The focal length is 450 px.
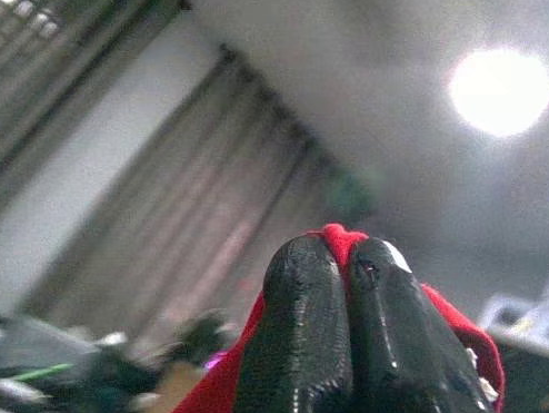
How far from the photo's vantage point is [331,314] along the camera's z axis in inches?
2.57

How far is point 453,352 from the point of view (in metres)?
0.06

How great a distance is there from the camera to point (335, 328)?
0.06 meters

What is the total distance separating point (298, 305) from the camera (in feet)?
0.21

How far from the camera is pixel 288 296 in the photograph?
2.67 inches

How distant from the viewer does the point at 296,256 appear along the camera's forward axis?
7.9 cm
